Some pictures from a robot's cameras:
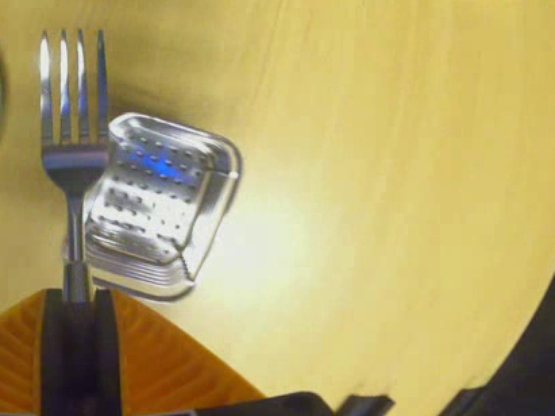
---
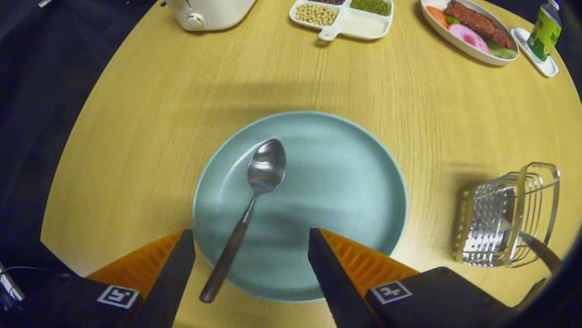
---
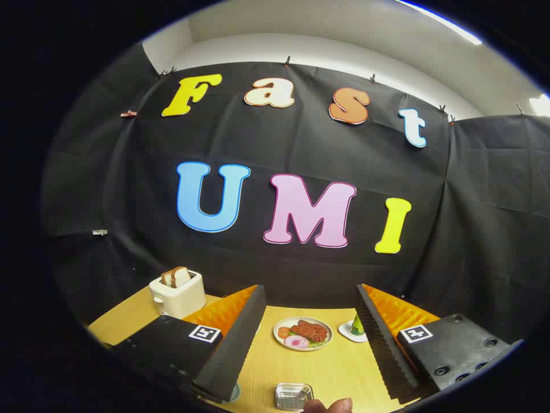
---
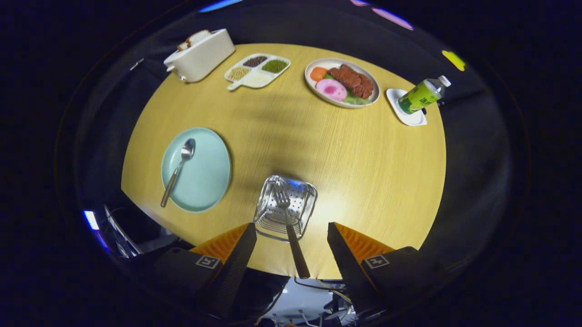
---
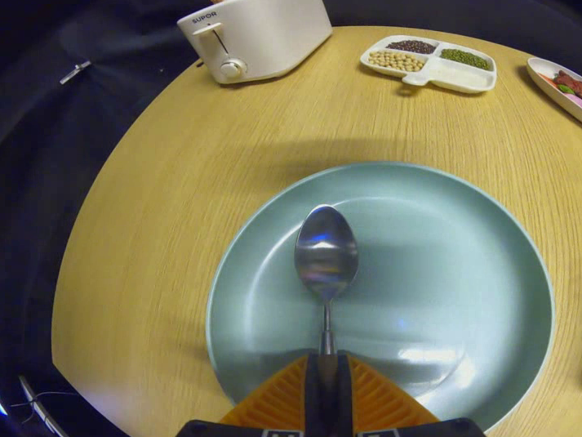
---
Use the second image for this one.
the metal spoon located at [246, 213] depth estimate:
0.237 metres
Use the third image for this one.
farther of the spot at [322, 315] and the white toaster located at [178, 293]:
the spot at [322, 315]
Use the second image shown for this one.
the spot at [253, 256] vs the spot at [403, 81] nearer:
the spot at [253, 256]
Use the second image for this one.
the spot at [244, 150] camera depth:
0.258 metres
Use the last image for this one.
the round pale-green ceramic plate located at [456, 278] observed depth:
0.136 metres
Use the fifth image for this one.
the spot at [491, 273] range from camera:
0.128 metres
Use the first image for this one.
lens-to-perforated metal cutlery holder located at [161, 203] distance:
0.288 metres
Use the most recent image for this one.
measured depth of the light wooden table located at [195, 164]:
0.278 metres
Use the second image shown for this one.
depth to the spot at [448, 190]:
0.224 metres
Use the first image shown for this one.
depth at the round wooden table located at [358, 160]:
0.341 metres
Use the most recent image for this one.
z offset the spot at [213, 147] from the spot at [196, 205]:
0.039 metres
